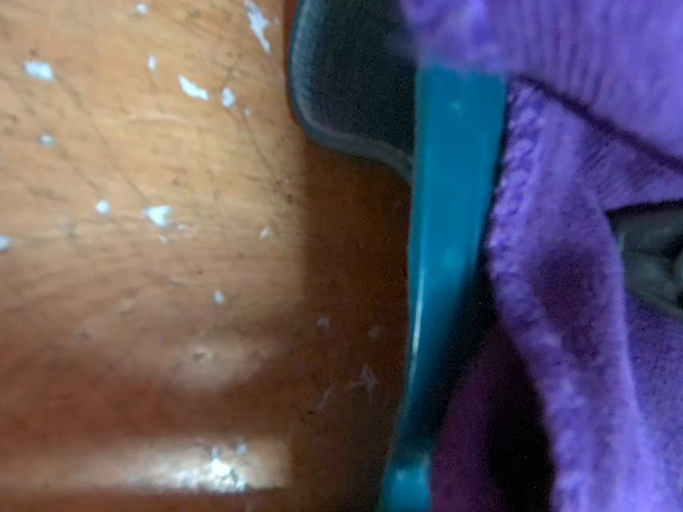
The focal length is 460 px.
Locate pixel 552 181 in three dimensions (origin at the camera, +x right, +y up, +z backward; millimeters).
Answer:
(36, 12, -75)

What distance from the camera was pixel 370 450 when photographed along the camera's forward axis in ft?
0.339

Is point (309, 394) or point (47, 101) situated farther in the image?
point (309, 394)

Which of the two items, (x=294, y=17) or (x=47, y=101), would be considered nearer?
(x=47, y=101)

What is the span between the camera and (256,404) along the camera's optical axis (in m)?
0.086

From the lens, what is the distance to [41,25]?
0.068 meters

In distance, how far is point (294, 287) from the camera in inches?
3.59

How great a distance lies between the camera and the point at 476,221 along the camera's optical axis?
0.236 feet

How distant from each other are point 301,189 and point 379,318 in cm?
3.3

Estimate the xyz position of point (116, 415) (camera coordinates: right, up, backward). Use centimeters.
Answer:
(-3.3, -2.3, -7.2)

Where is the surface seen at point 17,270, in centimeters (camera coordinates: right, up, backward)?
(-4.2, -0.2, -6.6)

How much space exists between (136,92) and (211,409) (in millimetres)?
49

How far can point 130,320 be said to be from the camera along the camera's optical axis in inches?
2.89

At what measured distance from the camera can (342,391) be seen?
0.099m

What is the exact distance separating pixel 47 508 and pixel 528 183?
84 mm

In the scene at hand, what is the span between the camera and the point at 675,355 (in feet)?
0.284

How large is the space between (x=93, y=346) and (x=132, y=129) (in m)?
0.031

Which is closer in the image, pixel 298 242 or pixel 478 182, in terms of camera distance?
pixel 478 182

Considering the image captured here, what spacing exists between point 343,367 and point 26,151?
6.4 cm

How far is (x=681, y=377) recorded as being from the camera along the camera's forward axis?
3.39 inches

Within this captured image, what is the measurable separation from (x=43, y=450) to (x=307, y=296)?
0.047m
